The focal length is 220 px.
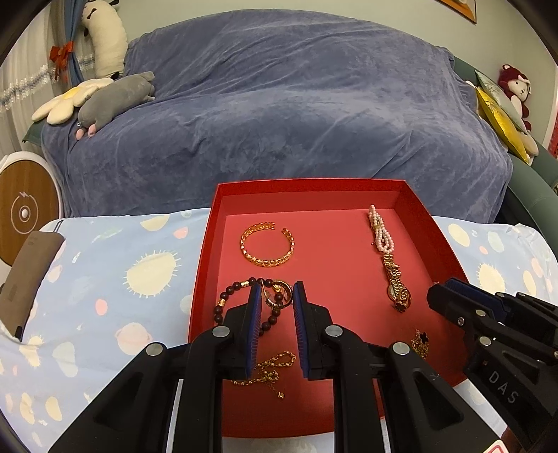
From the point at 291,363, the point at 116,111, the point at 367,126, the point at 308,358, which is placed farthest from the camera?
the point at 116,111

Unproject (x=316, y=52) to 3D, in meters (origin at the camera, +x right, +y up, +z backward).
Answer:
(0.171, 0.802, -0.762)

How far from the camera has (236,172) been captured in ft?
2.180

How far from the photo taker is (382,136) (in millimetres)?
596

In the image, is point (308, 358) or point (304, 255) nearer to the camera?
point (308, 358)

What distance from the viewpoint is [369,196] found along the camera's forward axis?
26.7 cm

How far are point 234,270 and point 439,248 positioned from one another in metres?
0.220

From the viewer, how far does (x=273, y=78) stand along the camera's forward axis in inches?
31.33

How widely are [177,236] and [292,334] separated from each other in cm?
17.5

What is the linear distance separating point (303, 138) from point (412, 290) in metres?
0.531

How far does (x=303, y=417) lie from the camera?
0.119m

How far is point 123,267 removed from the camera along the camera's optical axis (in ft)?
0.693

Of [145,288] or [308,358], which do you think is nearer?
[308,358]

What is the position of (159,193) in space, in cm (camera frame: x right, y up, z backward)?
(-43.2, 12.5, -70.9)

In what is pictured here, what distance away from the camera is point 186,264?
0.728 feet

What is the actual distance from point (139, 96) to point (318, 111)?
85.1cm

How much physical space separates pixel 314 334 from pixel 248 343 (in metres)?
0.025

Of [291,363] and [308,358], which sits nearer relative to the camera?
[308,358]

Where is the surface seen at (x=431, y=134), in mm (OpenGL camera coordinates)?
(545, 335, -596)

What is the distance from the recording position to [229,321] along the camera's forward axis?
8.6 cm

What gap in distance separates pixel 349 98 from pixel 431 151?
0.360m

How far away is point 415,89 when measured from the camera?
776 mm

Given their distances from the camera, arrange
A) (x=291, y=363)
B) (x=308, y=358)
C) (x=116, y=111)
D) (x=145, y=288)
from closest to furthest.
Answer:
(x=308, y=358)
(x=291, y=363)
(x=145, y=288)
(x=116, y=111)
